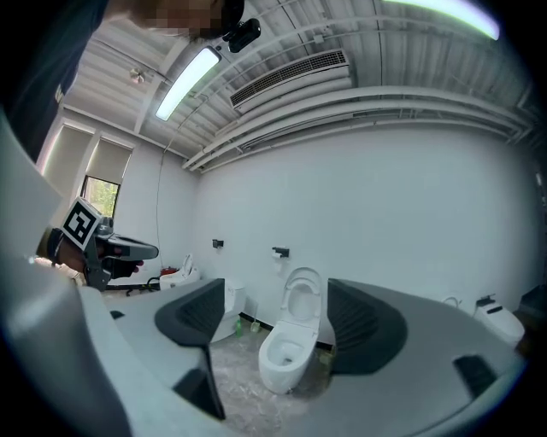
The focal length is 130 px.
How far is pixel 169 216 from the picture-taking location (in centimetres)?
216.0

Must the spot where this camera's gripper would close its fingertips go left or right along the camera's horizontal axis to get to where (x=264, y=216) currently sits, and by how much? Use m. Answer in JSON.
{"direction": "left", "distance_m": 0.095}

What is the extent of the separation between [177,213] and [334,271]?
9.442 feet

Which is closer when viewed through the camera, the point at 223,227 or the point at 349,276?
the point at 349,276

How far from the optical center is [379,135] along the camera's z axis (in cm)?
103.9

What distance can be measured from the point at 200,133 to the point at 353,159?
7.856 feet

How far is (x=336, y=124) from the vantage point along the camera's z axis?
1.268 metres

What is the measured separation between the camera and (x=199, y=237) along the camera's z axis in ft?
7.668

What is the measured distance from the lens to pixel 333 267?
43.38 inches

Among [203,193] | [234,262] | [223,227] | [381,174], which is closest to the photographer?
[381,174]

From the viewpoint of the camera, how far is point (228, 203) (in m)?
2.027

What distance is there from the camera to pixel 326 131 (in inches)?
49.75

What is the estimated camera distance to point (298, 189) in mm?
1441

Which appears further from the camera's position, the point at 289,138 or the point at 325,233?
the point at 289,138

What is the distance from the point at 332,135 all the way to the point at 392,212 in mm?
1079

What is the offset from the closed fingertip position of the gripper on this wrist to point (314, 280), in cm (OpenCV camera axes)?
(37.3, 51.7, 90.9)

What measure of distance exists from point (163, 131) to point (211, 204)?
1.653 meters

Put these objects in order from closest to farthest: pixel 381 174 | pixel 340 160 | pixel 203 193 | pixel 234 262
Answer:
1. pixel 381 174
2. pixel 340 160
3. pixel 234 262
4. pixel 203 193

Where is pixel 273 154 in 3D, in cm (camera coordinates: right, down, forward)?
(1.8, -86.0, 171.9)

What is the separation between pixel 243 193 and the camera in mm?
1896

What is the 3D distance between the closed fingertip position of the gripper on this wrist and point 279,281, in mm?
1438

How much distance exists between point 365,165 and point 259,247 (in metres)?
1.518

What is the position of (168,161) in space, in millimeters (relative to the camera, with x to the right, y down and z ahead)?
(-2145, -1099, 2125)

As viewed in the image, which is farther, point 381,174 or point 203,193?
point 203,193

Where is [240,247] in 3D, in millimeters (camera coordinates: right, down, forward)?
(-447, 452, 1738)

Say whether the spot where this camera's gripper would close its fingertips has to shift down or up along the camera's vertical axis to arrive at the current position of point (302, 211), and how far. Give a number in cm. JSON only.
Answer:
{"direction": "up", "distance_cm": 9.2}

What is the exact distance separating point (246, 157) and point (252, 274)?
1.785 metres
